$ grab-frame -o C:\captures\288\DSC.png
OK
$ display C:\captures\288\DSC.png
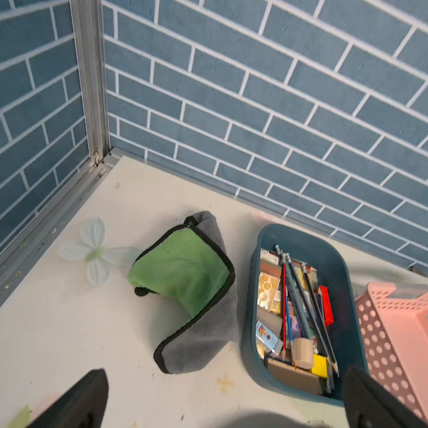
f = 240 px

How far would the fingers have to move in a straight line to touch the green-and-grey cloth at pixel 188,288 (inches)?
roughly 9.7 inches
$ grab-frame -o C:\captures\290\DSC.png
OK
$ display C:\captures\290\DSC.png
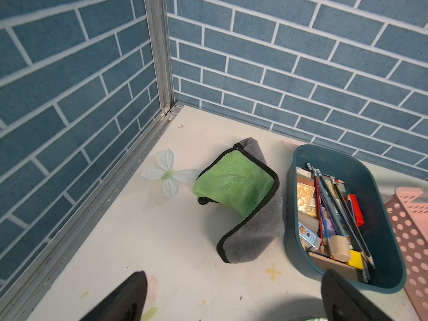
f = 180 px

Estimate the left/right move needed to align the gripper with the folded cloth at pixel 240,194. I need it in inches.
right 0.5 inches
